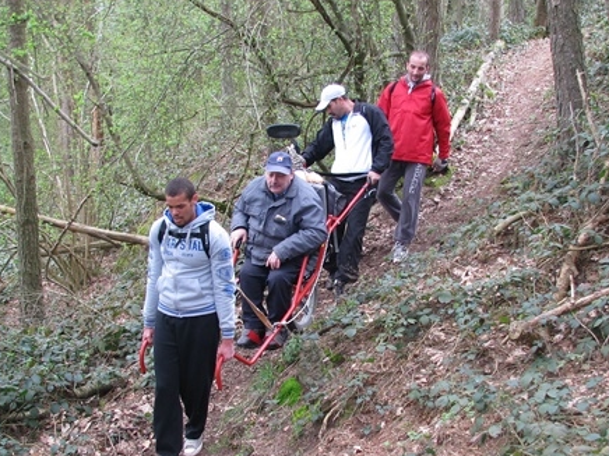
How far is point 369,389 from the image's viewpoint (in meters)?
5.33

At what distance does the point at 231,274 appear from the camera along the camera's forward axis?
5.18m

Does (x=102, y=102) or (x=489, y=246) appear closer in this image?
(x=489, y=246)

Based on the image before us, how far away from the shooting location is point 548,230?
20.7ft

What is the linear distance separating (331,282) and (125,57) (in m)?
4.91

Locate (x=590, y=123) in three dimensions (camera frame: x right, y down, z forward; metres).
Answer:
(2.80, -1.03, 7.03)

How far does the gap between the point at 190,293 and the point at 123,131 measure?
4.82 meters

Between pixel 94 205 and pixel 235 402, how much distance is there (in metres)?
6.18

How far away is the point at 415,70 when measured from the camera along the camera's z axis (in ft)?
24.6

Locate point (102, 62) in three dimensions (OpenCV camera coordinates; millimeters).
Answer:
(-3286, -2703, 11818)

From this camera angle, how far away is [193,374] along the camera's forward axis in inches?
213

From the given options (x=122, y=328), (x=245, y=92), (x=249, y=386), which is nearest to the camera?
(x=249, y=386)

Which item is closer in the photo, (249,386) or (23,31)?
(249,386)

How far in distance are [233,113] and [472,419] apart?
20.8 ft

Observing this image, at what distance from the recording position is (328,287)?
305 inches

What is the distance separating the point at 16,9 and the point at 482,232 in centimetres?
553

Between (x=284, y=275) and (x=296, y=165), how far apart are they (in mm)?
1441

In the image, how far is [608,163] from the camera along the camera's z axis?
617cm

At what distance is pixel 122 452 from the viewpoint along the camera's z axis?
591cm

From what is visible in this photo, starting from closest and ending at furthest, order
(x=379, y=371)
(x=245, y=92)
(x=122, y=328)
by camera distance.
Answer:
(x=379, y=371), (x=122, y=328), (x=245, y=92)

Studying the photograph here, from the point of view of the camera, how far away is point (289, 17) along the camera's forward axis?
9.02 metres

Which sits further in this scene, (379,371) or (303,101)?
(303,101)

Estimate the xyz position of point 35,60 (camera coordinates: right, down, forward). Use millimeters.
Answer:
(-3658, -2277, 9885)
